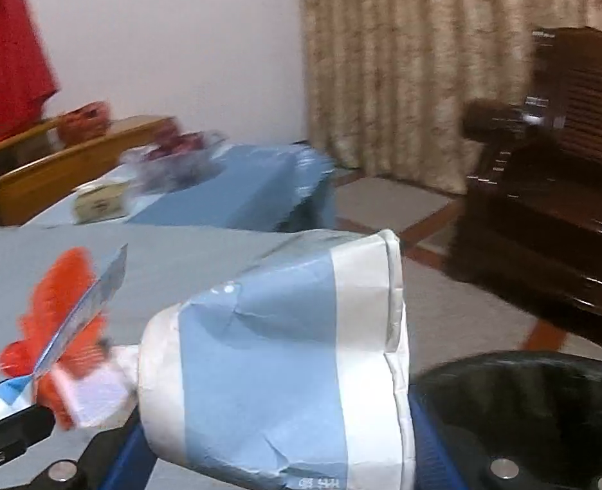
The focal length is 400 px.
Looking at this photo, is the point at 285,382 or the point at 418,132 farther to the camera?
the point at 418,132

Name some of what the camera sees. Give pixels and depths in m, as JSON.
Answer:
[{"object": "crumpled blue-and-white paper cup", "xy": [282, 383], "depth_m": 0.098}, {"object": "dark wooden armchair", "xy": [591, 158], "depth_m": 1.263}]

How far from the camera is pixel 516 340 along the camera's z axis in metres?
1.05

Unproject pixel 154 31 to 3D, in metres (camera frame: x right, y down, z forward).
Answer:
(-0.747, -1.142, 1.765)

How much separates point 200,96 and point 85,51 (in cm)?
72.6

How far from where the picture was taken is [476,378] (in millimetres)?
298

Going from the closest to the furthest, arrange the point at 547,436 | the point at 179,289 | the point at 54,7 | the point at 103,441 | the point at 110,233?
the point at 103,441 < the point at 547,436 < the point at 179,289 < the point at 110,233 < the point at 54,7

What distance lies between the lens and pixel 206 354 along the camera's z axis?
98 millimetres

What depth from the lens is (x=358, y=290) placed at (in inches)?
3.98

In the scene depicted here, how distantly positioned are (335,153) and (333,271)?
2.64m

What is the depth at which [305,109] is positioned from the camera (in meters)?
2.68

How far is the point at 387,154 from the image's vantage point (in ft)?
7.76

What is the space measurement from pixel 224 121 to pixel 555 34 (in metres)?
1.84

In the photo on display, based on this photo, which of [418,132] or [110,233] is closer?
[110,233]

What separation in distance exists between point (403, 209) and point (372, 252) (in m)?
1.93

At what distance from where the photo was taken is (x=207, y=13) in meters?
1.94

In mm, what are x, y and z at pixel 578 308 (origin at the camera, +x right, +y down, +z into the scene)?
(860, 167, 991)

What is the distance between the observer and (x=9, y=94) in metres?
1.07
